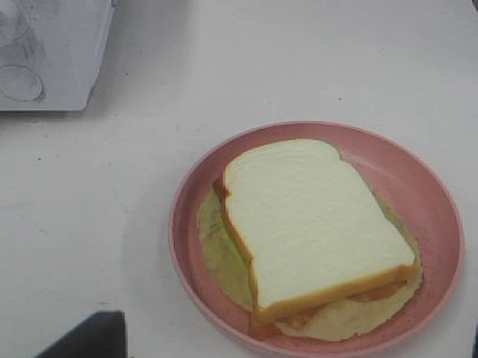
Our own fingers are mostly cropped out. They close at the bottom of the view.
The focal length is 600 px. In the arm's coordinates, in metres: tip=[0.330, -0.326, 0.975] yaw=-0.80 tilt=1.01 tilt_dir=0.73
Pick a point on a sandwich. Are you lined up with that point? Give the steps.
Sandwich: at (313, 228)
Going straight down, the gripper lands: below the picture
Gap right in the picture ≈ 0.027 m
Gap up in the picture ≈ 0.172 m
Picture right, in the arm's axes = (cos(yaw), sin(yaw)) = (cos(-0.80), sin(-0.80)) = (0.697, -0.717)
Picture up, in the arm's axes = (-sin(yaw), cos(yaw)) = (0.717, 0.697)
Move = gap right × picture right + gap up × picture up = 0.027 × (0.697, -0.717) + 0.172 × (0.717, 0.697) = (0.142, 0.101) m
Goal = tip + move = (0.330, -0.326) + (0.142, 0.101) = (0.472, -0.225) m
Length of the move = √(0.142² + 0.101²) = 0.174 m
Lined up (within 0.02 m)? 0.174 ≥ 0.02, so no
